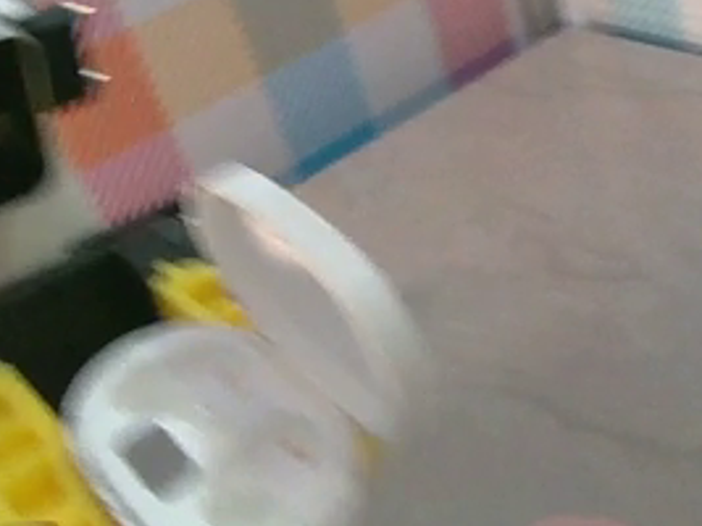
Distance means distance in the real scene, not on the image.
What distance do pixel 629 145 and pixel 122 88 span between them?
391 millimetres

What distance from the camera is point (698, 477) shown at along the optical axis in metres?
0.488

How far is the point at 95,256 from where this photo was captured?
23.4cm

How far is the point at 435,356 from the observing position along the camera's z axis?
622 millimetres

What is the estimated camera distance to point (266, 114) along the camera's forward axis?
0.883 m

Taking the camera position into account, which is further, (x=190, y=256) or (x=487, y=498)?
(x=487, y=498)

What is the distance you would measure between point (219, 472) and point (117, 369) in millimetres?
33

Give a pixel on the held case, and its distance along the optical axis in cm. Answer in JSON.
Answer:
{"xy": [230, 451], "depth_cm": 18.2}

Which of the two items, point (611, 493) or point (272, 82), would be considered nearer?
point (611, 493)

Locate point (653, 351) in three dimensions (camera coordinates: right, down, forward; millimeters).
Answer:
(167, 48, 565)

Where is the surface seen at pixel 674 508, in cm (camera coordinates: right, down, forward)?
(15.0, 11.3, 47.9)

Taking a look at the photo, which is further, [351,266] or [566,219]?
[566,219]

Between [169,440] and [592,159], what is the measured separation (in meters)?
0.607

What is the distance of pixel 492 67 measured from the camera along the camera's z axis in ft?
3.262

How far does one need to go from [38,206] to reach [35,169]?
0.065 feet

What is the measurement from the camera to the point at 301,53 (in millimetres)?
881

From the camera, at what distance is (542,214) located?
0.707m

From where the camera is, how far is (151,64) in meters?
0.814
